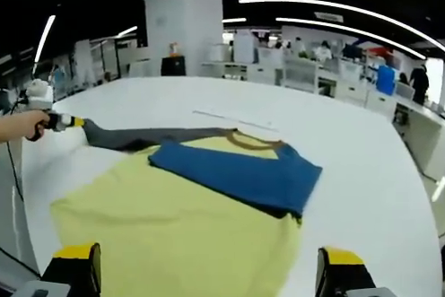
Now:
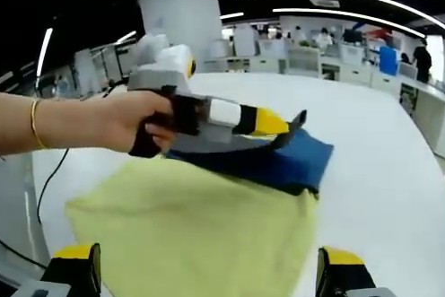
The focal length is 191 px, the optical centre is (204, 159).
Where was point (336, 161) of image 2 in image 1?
[324, 182]
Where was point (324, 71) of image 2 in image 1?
[320, 84]
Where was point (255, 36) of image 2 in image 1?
[255, 43]
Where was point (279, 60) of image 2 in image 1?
[276, 70]
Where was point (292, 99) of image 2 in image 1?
[286, 113]
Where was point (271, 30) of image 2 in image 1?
[272, 38]
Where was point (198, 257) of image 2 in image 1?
[178, 273]
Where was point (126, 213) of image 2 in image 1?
[110, 220]
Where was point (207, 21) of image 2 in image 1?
[209, 24]
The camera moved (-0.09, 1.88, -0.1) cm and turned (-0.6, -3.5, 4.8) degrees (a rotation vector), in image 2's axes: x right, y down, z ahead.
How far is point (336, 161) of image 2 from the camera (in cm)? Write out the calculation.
Match in image 1: (324, 182)
Lens distortion: too large to triangulate
Depth by eye ≈ 26.8 cm
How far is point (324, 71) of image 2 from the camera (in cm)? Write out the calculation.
Match in image 1: (320, 84)
Lens distortion: too large to triangulate
Depth by eye ≈ 177.7 cm
